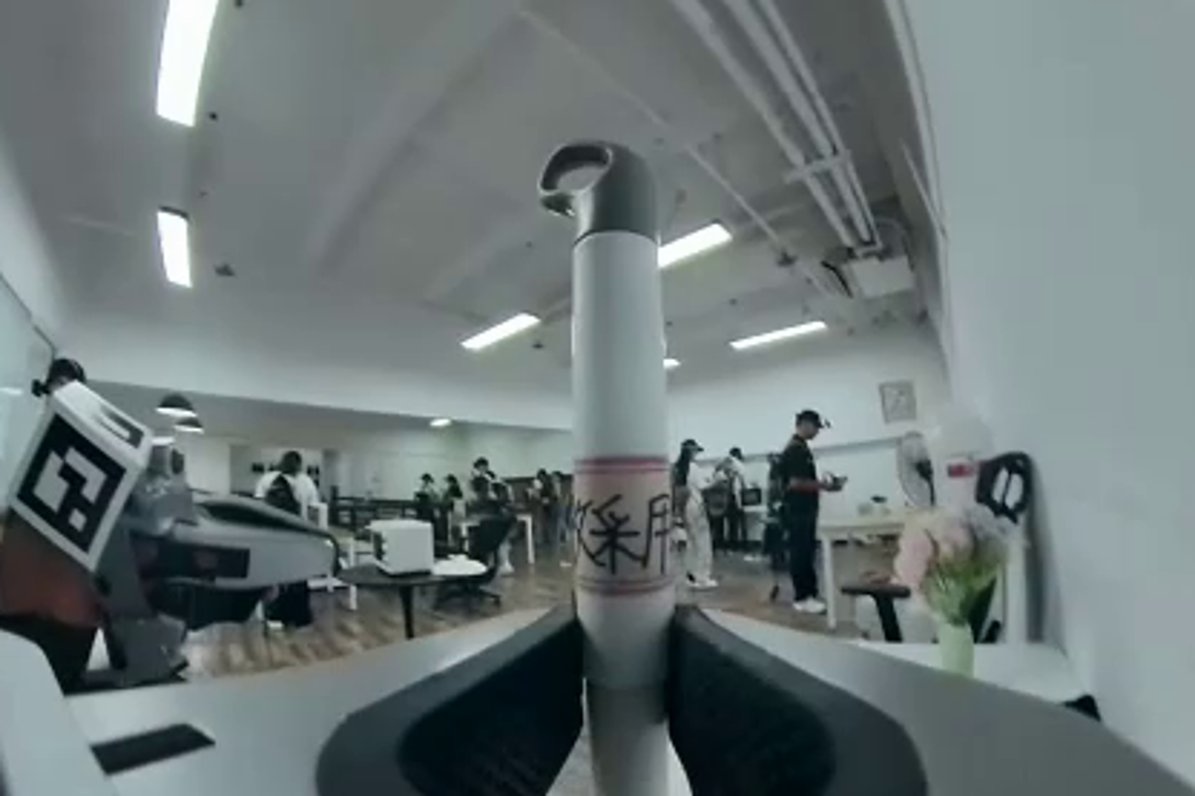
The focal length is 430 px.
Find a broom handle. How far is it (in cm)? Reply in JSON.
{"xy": [621, 329], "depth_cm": 9.6}
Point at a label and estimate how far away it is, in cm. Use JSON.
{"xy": [621, 533], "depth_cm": 9.5}
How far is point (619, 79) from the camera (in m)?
2.474
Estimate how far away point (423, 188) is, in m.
3.461
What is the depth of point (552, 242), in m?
4.368
